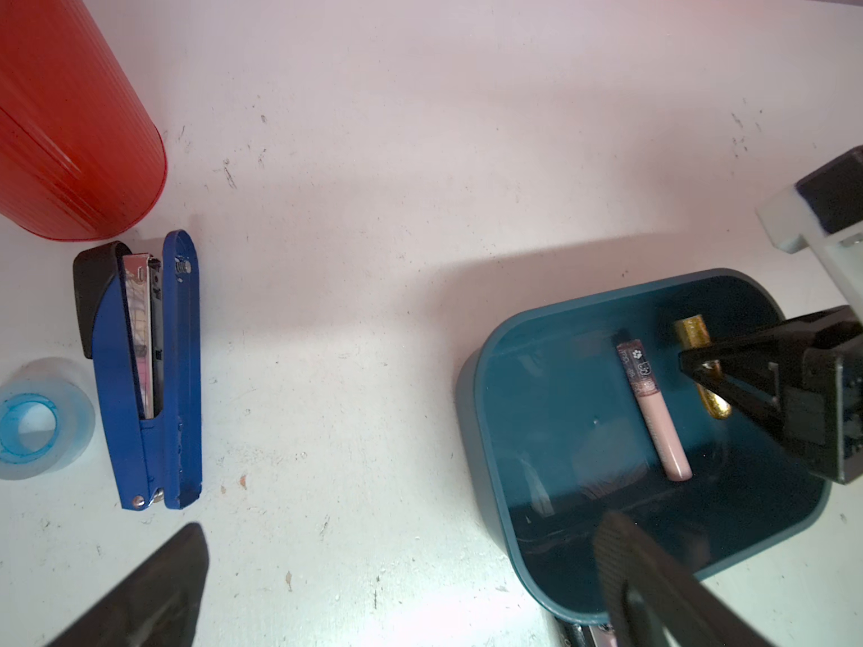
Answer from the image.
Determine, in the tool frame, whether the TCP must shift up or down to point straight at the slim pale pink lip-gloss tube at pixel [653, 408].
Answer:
down
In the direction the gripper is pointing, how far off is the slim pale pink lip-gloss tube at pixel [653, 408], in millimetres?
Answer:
174
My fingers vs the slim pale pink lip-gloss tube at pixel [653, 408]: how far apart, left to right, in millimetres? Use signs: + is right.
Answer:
207
